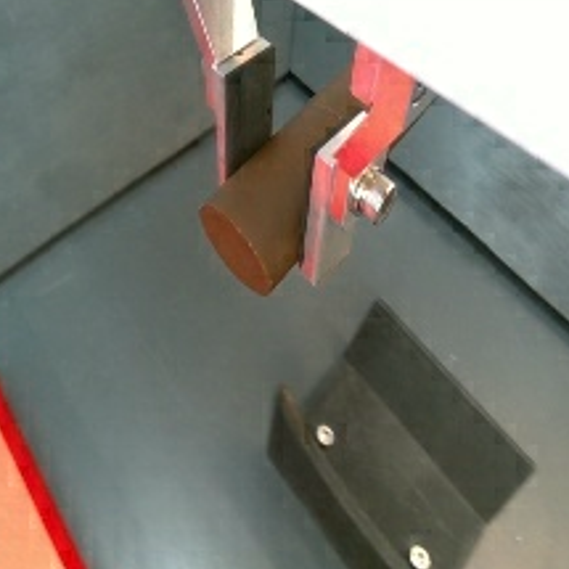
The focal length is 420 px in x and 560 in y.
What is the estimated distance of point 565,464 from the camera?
0.291 metres

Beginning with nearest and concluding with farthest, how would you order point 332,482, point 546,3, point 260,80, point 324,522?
point 546,3
point 260,80
point 332,482
point 324,522

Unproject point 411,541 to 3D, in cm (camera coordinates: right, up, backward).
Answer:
(7.7, -11.7, -25.2)

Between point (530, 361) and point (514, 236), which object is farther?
point (514, 236)

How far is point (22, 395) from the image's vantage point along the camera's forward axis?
0.885 ft

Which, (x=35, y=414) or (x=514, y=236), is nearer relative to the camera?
(x=35, y=414)

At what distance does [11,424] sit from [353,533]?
0.210 meters

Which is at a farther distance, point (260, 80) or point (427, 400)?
point (427, 400)

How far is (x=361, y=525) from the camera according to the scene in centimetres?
20.5

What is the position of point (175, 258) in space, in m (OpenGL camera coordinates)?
(-0.089, 0.016, -0.333)

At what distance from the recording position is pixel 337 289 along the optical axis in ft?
1.102

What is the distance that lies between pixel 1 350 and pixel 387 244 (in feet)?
1.012

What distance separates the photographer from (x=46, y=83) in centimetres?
30.8

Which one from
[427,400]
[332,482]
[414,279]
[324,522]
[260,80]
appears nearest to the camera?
[260,80]

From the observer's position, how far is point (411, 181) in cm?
39.8

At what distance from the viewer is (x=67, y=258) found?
321 mm

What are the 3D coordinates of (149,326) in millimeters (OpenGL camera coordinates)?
(-101, -24, -303)

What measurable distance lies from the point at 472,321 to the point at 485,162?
10.4 centimetres

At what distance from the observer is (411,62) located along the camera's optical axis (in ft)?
0.238

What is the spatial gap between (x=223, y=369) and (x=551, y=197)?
27.5cm

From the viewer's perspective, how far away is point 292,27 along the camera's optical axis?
1.437 ft

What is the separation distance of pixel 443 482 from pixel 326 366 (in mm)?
94

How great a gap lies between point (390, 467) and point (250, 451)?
91 mm
